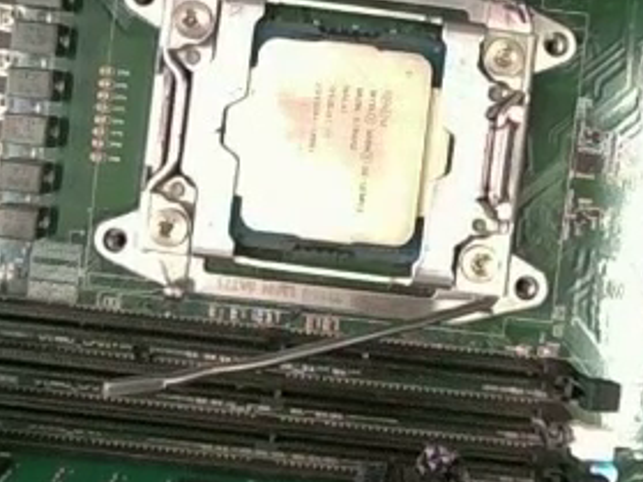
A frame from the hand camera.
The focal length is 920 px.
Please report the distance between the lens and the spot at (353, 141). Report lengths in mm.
Around 202 mm
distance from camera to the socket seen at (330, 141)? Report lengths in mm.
Around 202 mm
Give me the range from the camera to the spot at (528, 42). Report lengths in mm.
Around 202 mm
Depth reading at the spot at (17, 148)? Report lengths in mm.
Around 208 mm
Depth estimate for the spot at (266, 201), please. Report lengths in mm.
Around 204 mm
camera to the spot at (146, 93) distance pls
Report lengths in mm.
Around 208 mm
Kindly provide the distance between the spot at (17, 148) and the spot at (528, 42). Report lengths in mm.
Around 118 mm
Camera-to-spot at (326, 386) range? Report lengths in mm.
Around 213 mm
